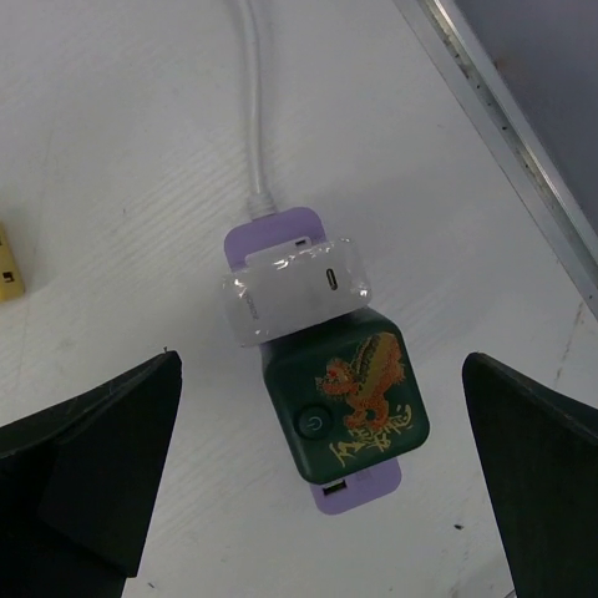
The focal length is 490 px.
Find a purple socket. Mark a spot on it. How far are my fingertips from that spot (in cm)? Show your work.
Where the fingertips would meet: pixel (321, 365), depth: about 14.9 cm
Purple socket: pixel (379, 480), depth: about 25.9 cm
Forward = object depth - fingertip depth = 25.9 - 14.9 = 11.0 cm
Right of the fingertips: about 2.9 cm
Down from the fingertips: about 7.4 cm
Distance = sqrt(forward^2 + right^2 + down^2) = sqrt(11.0^2 + 2.9^2 + 7.4^2) = 13.6 cm
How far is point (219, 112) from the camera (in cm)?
25.1
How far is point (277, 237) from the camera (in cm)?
22.9
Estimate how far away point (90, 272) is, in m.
0.251
